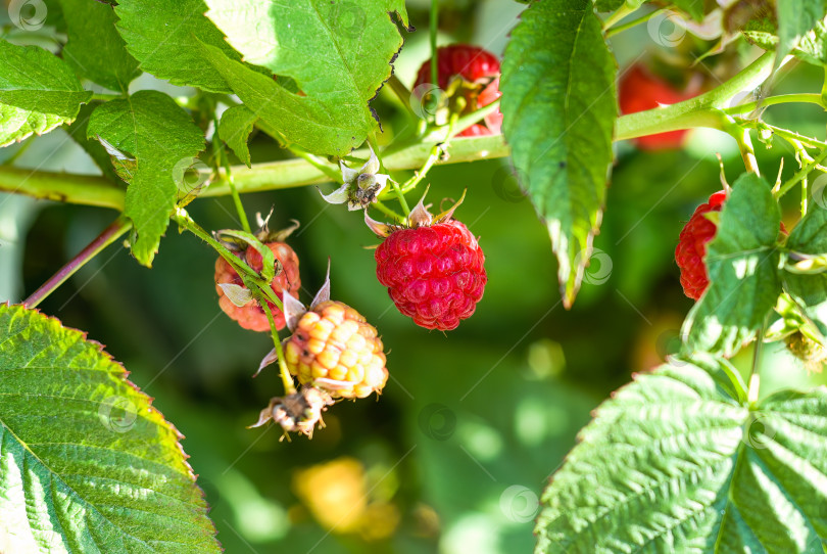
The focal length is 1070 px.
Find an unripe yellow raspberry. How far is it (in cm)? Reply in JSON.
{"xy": [337, 352], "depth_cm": 19.5}
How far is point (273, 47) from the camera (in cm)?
18.4
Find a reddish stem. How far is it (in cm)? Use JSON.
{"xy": [80, 261], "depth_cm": 21.4}
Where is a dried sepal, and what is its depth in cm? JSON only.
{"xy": [296, 411], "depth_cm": 19.2}
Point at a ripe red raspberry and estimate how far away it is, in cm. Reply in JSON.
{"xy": [432, 272], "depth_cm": 20.9}
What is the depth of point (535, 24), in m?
0.189
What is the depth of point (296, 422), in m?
0.192
